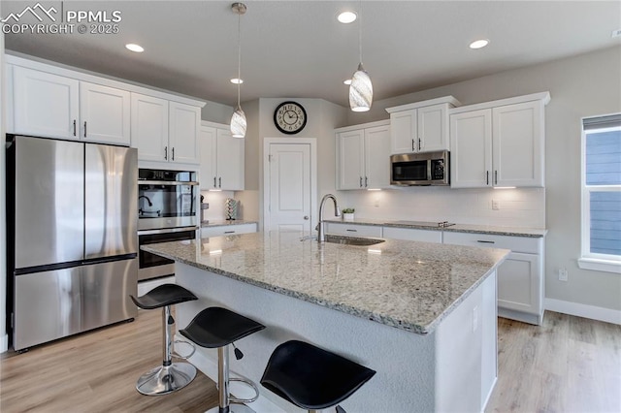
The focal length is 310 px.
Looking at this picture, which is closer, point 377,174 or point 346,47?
point 346,47

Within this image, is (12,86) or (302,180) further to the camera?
(302,180)

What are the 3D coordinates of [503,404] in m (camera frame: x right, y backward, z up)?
(1.17, -1.91, -1.20)

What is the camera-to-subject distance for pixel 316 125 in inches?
187

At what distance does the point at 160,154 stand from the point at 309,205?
6.89 ft

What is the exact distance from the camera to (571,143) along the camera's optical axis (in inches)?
131

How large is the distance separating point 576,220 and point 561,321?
1.06 metres

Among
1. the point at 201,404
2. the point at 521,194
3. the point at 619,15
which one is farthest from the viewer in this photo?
the point at 521,194

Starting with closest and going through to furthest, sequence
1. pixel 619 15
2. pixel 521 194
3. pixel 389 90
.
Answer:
pixel 619 15
pixel 521 194
pixel 389 90

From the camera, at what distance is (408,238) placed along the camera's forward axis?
12.5 feet

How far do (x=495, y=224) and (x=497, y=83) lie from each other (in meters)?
1.69

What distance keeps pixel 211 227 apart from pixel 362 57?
2.72 m

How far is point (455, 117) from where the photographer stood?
376 centimetres

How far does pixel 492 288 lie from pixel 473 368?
0.59 metres

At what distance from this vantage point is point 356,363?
49.8 inches

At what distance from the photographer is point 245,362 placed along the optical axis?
1.91m

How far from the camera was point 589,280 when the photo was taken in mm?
3275

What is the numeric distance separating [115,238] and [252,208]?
6.69 feet

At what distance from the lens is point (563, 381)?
214 centimetres

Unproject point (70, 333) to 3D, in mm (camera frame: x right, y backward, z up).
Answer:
(-2150, -2818, -1142)

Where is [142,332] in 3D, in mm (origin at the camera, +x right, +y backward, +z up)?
(-1594, -2980, -1189)

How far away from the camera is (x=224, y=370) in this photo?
1635 mm
